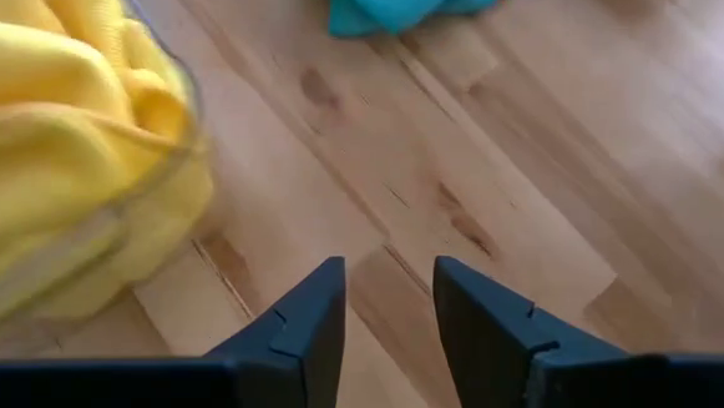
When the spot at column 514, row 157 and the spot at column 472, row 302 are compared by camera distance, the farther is the spot at column 514, row 157.
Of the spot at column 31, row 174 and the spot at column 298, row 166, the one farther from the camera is the spot at column 298, row 166.
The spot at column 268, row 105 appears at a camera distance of 25.4 centimetres.
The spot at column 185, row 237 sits 22.7 centimetres from the camera.
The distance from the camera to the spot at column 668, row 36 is 28.7 centimetres.
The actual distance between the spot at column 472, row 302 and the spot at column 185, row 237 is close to 19.2 centimetres.
